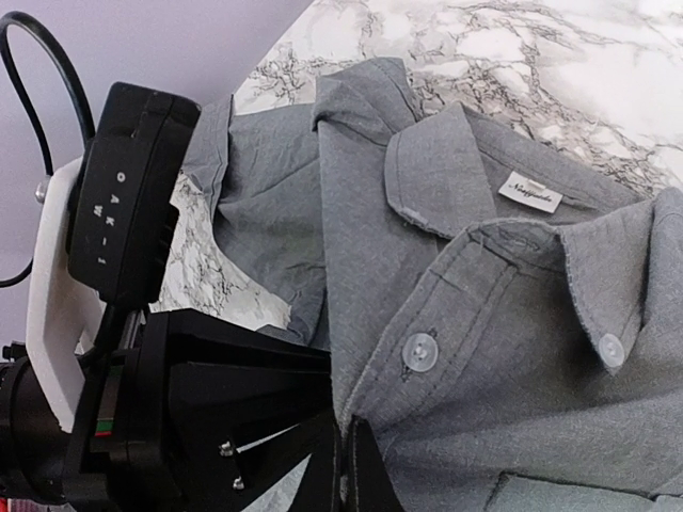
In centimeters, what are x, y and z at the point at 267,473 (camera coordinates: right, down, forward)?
(-2.4, 8.0, 11.7)

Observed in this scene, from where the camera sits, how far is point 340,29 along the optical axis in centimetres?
34.6

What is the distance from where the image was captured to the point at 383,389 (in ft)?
0.33

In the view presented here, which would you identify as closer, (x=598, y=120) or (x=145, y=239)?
(x=145, y=239)

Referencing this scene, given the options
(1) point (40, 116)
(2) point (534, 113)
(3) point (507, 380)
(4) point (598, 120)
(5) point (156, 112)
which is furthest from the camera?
(1) point (40, 116)

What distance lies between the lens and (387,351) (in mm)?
102

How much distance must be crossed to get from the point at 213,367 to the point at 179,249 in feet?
1.00

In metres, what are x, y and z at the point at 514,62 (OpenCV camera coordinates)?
(0.137, -0.143, 0.228)

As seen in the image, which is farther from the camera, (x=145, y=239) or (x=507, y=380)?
(x=507, y=380)

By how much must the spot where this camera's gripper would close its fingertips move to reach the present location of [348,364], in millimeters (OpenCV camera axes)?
(3, -20, 10)

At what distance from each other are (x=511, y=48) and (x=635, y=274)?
196 millimetres

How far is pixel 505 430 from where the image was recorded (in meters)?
0.13

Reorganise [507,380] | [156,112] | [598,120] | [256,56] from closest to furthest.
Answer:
[156,112]
[507,380]
[598,120]
[256,56]

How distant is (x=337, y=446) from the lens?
8.2 centimetres

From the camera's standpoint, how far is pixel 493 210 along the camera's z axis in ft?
0.54

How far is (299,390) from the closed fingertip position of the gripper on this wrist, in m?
0.03

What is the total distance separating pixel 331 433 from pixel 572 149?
0.21 m

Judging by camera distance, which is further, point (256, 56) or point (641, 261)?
point (256, 56)

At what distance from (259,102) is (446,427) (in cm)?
36.5

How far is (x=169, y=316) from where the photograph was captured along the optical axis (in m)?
0.12

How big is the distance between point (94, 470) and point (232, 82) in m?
0.51

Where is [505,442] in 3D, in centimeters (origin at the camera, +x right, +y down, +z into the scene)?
(7.2, 7.8, 12.8)

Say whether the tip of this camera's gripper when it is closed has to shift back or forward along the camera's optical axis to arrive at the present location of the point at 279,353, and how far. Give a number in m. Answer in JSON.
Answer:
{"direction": "forward", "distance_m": 0.036}

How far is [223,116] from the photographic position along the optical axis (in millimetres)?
409

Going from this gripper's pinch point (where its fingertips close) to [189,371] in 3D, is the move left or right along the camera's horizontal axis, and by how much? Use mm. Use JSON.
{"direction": "left", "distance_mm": 44}

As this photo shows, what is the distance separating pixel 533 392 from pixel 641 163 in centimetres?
15.5

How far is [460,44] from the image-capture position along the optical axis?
0.26 meters
